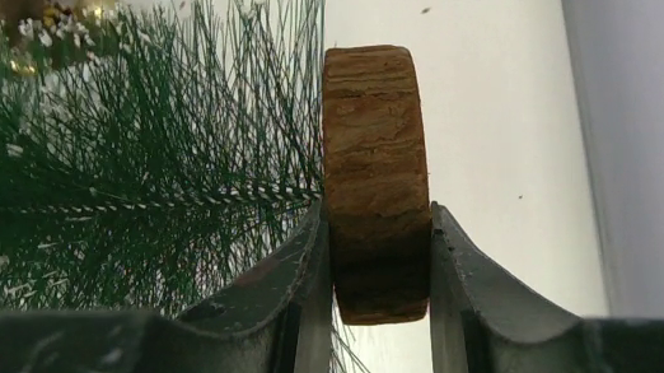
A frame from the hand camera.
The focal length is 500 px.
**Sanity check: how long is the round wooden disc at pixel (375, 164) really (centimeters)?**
Approximately 7.7 cm.

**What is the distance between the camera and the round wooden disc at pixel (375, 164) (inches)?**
Approximately 4.9 in.

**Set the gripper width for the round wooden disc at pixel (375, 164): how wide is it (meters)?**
Approximately 0.025 m.

